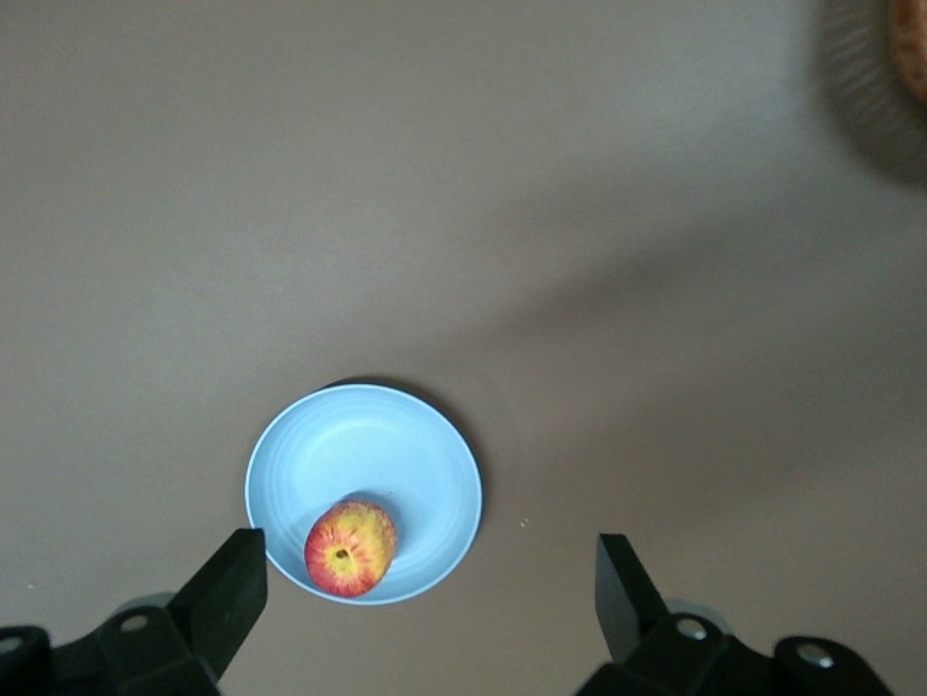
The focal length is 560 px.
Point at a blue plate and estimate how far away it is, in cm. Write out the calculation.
Pixel: (371, 442)
Edge pixels: (245, 494), (481, 494)
Apparent size = 481 - 245 = 236 px
Real size: about 19.8 cm
Distance from the camera = focal length * real size / apparent size = 560 * 19.8 / 236 = 47.0 cm
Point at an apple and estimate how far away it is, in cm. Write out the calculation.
Pixel: (352, 540)
Edge pixels: (327, 592), (372, 503)
Apparent size = sqrt((372 - 327)^2 + (592 - 503)^2) = 100 px
Real size: about 7.8 cm
Distance from the camera = focal length * real size / apparent size = 560 * 7.8 / 100 = 43.7 cm
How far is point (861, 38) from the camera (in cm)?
43.0
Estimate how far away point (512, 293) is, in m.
0.464
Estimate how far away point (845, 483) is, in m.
0.498
